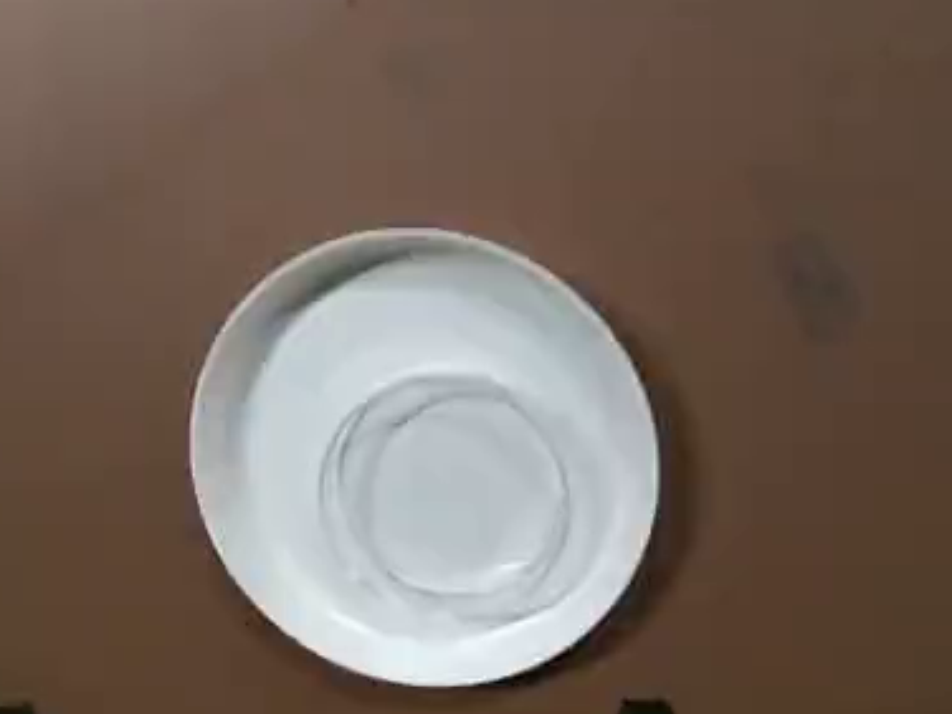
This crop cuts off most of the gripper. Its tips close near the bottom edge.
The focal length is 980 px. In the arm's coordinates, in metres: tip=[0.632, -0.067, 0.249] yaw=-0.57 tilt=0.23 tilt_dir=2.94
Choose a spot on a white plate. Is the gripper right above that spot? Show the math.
White plate: pixel (424, 436)
Spot straight below the gripper: (500, 388)
Gap right in the picture ≈ -0.031 m
Gap up in the picture ≈ -0.021 m
Picture right, in the arm's axes = (cos(yaw), sin(yaw)) = (cos(-0.57), sin(-0.57)) = (0.842, -0.540)
Picture up, in the arm's axes = (-sin(yaw), cos(yaw)) = (0.540, 0.842)
Move = gap right × picture right + gap up × picture up = -0.031 × (0.842, -0.540) + (-0.021) × (0.540, 0.842) = (-0.037, -0.001) m
New position = tip + move = (0.632, -0.067) + (-0.037, -0.001) = (0.595, -0.068) m
Distance to move = √((-0.037)² + (-0.001)²) = 0.037 m
Lined up (within 0.02 m)? 0.037 ≥ 0.02, so no
